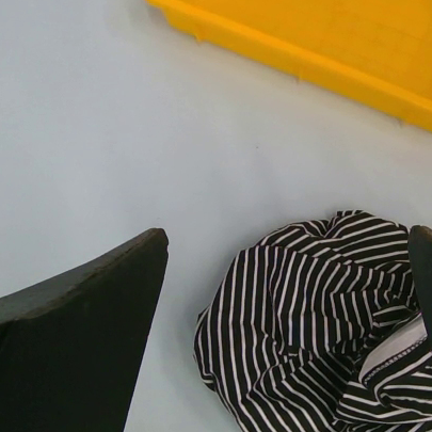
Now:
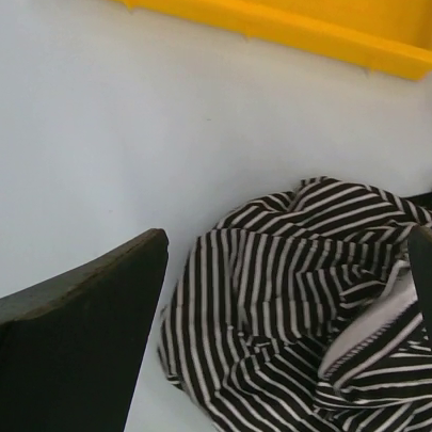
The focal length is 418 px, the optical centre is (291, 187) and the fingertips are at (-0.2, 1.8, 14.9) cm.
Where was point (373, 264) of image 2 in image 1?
[399, 292]
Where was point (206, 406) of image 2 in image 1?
[237, 406]
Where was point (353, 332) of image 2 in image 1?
[388, 346]
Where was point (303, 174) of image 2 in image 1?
[339, 206]
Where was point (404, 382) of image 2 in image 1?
[424, 399]
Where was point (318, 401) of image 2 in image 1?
[339, 413]
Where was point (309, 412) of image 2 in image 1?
[326, 424]
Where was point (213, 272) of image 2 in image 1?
[254, 283]
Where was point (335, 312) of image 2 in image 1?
[363, 331]
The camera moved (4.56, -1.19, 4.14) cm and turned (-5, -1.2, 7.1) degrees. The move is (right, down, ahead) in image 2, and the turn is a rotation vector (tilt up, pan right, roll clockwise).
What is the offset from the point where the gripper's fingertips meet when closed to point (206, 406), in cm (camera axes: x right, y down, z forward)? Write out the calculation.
In image 1: (237, 406)
Lens distortion: small
Corrected for the turn = (237, 406) rotated by (5, 1.2, -7.1) degrees = (272, 365)
Parallax in x = 272 - 206 = 66 px
Pixels from centre = 272 - 291 = -19 px
Depth = (focal length * move right - pixels from centre * move ahead) / parallax = (418 * 4.56 - (-19) * 4.14) / 66 = (1906.08 - (-78.66)) / 66 = 1984.74 / 66 = 30.1 cm
Right of the camera ~ -6.2 cm
Down from the camera ~ 15.9 cm
From the fingertips = (right, down, depth) - fingertips = (-6.2, 15.9, 30.1) - (-0.2, 1.8, 14.9) = (-6.0, 14.1, 15.2) cm
Is that point where the fingertips would close? no
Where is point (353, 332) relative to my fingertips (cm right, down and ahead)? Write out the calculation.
In image 1: (388, 346)
Lens distortion: small
Corrected for the turn = (388, 346) rotated by (5, 1.2, -7.1) degrees = (411, 293)
Parallax in x = 411 - 353 = 58 px
Pixels from centre = 411 - 291 = 120 px
Depth = (focal length * move right - pixels from centre * move ahead) / parallax = (418 * 4.56 - 120 * 4.14) / 58 = (1906.08 - 496.8) / 58 = 1409.28 / 58 = 24.3 cm
Right of the camera = (x - centre x) * depth / focal length = (353 - 291) * 24.3 / 418 = 3.6 cm
Down from the camera = (y - centre y) * depth / focal length = (332 - 187) * 24.3 / 418 = 8.4 cm
From the fingertips = (right, down, depth) - fingertips = (3.6, 8.4, 24.3) - (-0.2, 1.8, 14.9) = (3.8, 6.6, 9.4) cm
Is that point where the fingertips would close? no
